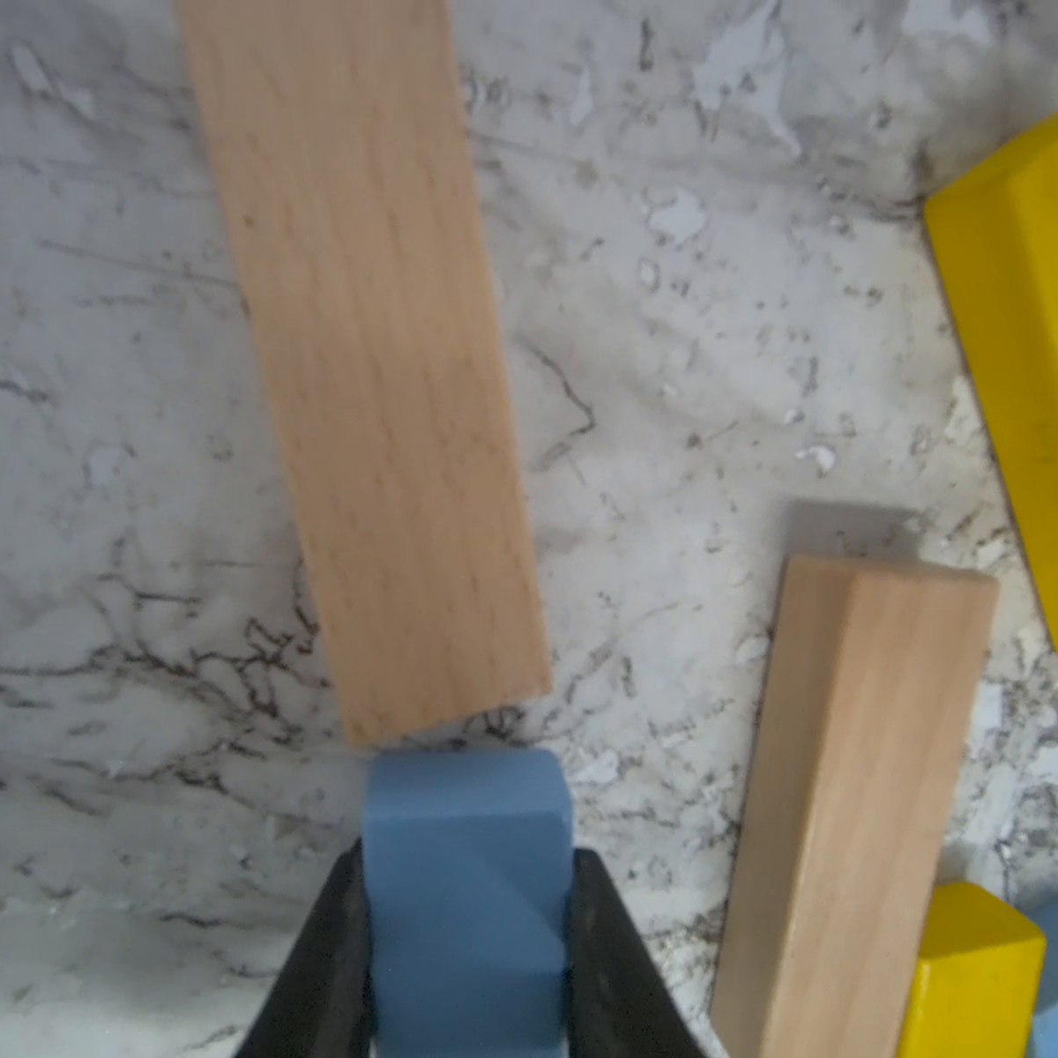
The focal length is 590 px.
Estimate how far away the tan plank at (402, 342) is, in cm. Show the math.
True size ≈ 2.9 cm
Opposite edges: (262, 374), (495, 321)
Apparent size = √((495 − 262)² + (374 − 321)²) = 239 px
Depth = focal length × true size / apparent size = 590 × 2.9 / 239 = 7.2 cm
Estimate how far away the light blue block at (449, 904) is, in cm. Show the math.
True size ≈ 2.7 cm
Opposite edges: (369, 904), (566, 904)
Apparent size = 566 − 369 = 197 px
Depth = focal length × true size / apparent size = 590 × 2.7 / 197 = 8.1 cm
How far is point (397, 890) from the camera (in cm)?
8.0
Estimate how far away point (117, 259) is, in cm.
7.7
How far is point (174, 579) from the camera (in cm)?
8.5
